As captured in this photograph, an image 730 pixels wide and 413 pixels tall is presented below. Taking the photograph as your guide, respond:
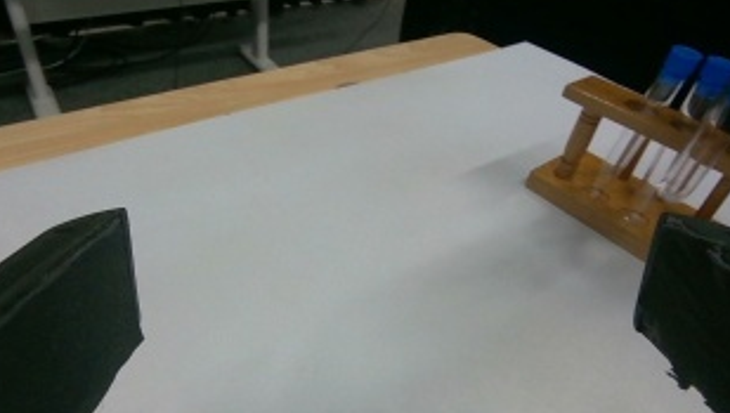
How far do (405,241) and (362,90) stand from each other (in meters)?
0.21

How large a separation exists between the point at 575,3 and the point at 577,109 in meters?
0.72

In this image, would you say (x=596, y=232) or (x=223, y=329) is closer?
(x=223, y=329)

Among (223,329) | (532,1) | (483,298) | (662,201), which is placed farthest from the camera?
(532,1)

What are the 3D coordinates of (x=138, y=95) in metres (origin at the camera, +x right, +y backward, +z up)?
(-0.737, -1.630, 0.361)

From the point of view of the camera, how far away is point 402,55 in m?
0.62

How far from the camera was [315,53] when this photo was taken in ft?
6.63

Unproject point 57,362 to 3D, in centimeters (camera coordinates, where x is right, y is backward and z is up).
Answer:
(-3.9, -6.3, -2.0)

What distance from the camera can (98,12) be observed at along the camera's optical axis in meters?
1.51

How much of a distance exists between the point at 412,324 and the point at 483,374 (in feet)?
0.14

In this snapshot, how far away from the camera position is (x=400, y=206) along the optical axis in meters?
0.36

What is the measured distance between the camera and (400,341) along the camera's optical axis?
0.27m

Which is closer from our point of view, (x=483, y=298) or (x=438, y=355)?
(x=438, y=355)

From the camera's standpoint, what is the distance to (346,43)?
2125mm

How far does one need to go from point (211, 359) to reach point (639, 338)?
0.769 feet

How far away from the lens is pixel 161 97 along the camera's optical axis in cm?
47.9

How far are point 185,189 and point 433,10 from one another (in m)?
1.29

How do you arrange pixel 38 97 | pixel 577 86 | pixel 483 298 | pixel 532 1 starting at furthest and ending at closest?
pixel 38 97 > pixel 532 1 > pixel 577 86 > pixel 483 298

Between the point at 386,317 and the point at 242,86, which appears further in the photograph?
the point at 242,86

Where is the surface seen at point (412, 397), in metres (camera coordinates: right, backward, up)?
(0.023, -0.248, -0.092)

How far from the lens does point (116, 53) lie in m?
1.85

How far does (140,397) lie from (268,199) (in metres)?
0.16

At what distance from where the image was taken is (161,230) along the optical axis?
314mm
